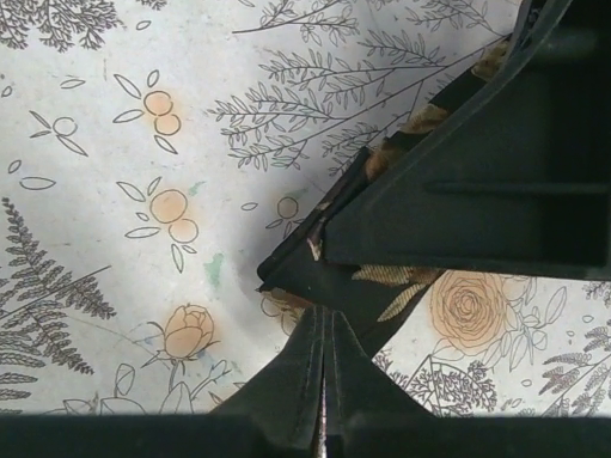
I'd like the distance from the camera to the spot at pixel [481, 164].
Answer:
14.5 cm
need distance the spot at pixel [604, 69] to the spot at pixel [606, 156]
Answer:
2.3 cm
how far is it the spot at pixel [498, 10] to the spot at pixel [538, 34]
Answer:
12.7 cm
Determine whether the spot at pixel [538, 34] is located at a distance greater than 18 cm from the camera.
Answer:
No
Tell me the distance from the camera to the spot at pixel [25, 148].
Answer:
17.0 cm
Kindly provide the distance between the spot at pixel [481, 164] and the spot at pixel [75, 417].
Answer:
13.2 cm
